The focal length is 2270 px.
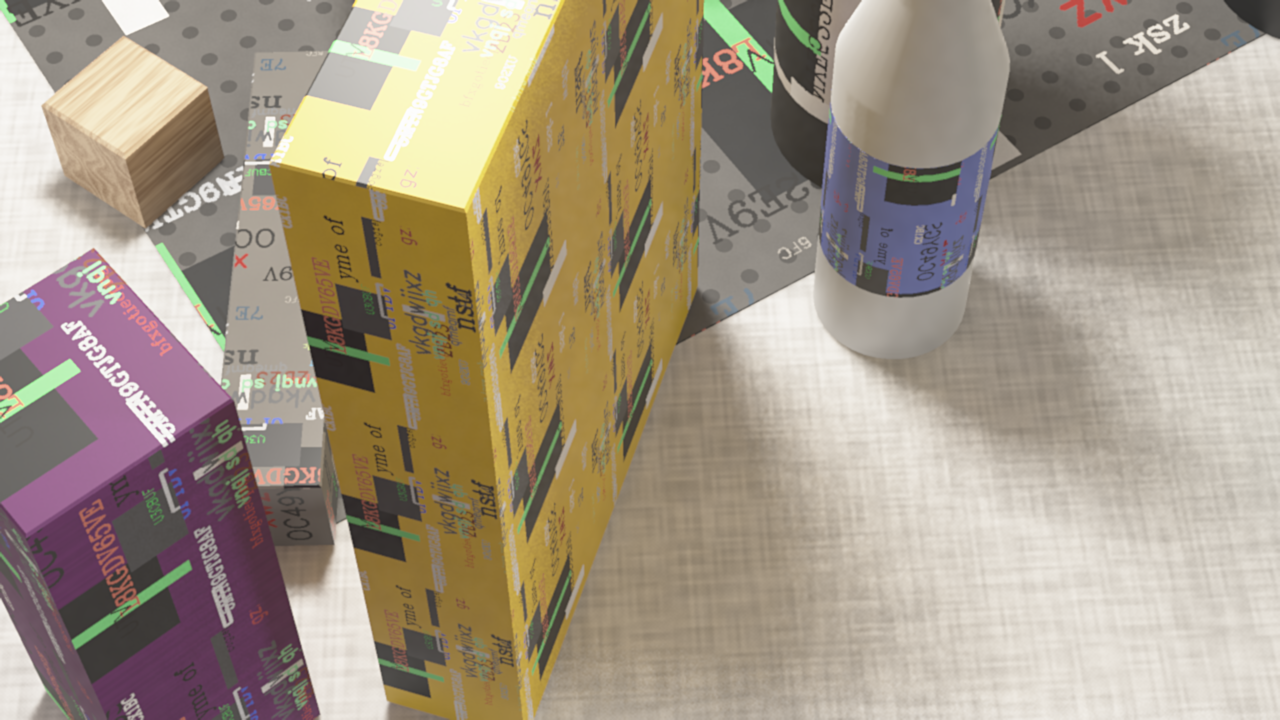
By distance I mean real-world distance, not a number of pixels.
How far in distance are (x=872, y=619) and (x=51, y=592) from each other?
0.308 m

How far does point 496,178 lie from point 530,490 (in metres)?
0.154

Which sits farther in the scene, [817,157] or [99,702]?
[817,157]

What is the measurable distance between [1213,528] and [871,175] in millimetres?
186

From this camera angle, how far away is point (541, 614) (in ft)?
2.483

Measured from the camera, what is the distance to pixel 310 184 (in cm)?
55.6

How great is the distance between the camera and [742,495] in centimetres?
84.4

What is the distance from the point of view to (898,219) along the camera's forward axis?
80.7 cm

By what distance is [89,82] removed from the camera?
2.953 feet

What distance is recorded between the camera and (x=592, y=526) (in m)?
0.807

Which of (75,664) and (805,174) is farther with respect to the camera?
(805,174)

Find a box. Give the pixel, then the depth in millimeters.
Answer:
(134, 517), 636 millimeters

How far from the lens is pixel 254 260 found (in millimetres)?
855

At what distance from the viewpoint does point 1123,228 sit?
3.000ft

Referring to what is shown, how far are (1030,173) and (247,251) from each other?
31.9 centimetres

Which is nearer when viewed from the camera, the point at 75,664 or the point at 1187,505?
the point at 75,664

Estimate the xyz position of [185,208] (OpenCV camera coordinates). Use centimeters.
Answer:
(-18.5, -6.2, 92.2)

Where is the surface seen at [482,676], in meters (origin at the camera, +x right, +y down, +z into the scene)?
(-0.052, 0.105, 0.754)
